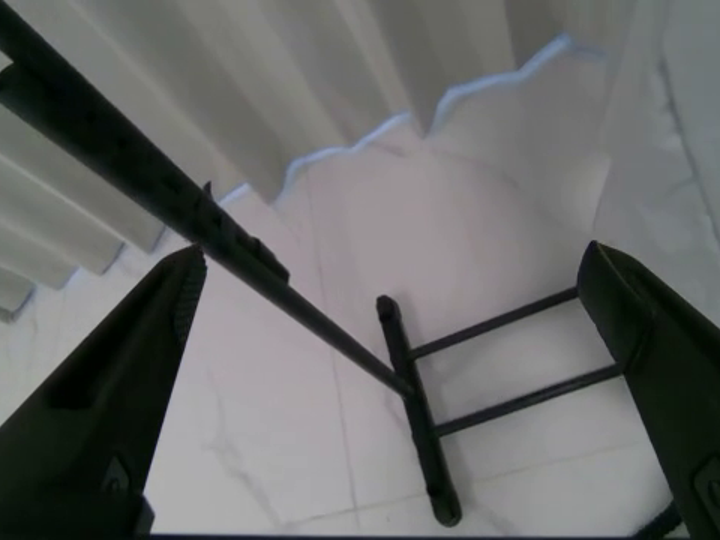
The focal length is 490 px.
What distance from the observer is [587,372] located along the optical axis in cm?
77.3

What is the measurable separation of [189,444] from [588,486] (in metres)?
0.737

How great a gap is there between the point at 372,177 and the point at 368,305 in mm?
323

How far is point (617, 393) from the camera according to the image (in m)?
0.741

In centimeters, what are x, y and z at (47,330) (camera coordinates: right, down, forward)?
(-86.1, 16.8, 132.4)

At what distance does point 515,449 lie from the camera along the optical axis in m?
0.763

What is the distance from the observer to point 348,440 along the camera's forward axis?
869mm

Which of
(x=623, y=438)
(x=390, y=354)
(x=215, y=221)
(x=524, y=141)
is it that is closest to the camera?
(x=215, y=221)

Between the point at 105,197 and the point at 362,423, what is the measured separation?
2.725 ft

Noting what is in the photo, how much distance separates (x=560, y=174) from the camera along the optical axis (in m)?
0.953

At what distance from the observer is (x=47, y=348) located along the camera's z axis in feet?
4.227

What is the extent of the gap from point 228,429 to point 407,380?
0.389 metres

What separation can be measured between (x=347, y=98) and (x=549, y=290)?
2.019 feet

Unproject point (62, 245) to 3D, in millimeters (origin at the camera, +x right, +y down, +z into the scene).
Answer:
(-761, -63, 1232)

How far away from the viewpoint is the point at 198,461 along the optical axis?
3.173 ft

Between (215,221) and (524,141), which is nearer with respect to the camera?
(215,221)

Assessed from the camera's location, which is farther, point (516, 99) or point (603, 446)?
point (516, 99)

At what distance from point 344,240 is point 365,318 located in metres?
0.201

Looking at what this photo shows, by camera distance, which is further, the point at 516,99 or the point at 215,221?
the point at 516,99

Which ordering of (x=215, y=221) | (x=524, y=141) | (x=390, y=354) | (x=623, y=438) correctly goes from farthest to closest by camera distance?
(x=524, y=141) > (x=390, y=354) > (x=623, y=438) > (x=215, y=221)

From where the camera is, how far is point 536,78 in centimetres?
108.8

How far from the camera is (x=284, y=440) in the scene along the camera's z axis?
91.6 centimetres

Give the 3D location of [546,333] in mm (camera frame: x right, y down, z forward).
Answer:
(314, 107, 823)
